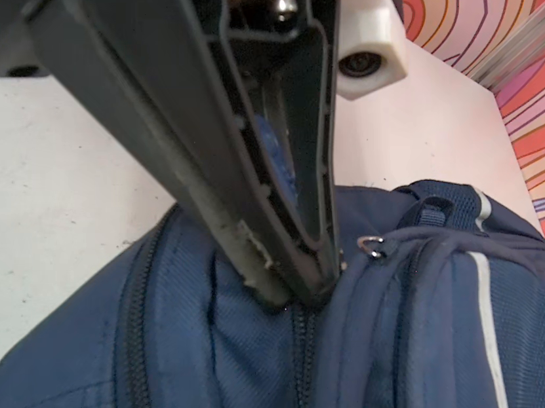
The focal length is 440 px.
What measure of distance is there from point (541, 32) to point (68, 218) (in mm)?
624

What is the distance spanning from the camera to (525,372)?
123 millimetres

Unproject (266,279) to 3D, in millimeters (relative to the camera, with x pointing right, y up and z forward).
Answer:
(-1, -19, 115)

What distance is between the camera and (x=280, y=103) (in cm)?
12.3

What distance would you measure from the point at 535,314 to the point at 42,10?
15.3 cm

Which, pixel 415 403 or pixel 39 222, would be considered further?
pixel 39 222

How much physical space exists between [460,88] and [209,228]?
0.547m

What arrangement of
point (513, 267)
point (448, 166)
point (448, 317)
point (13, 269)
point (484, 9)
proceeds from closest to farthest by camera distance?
point (448, 317), point (513, 267), point (13, 269), point (448, 166), point (484, 9)

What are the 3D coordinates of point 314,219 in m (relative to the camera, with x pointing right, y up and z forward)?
(0.012, -0.004, 0.116)

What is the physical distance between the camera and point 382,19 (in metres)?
0.155

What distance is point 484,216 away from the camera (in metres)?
0.225

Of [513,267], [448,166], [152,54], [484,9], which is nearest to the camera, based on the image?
[152,54]

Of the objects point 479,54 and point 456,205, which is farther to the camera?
point 479,54

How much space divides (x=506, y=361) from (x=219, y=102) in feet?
0.351

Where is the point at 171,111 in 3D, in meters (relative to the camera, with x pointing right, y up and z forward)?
(-0.020, 0.017, 0.097)

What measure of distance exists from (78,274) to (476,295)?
178 mm

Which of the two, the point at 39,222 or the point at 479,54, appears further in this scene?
the point at 479,54

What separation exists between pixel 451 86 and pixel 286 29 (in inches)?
19.77

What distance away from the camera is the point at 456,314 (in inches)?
4.70

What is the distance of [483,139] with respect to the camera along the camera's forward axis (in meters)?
0.532

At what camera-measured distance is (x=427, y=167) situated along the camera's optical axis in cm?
43.2

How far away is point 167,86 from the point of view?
9.4 centimetres

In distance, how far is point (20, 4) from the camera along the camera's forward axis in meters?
0.098
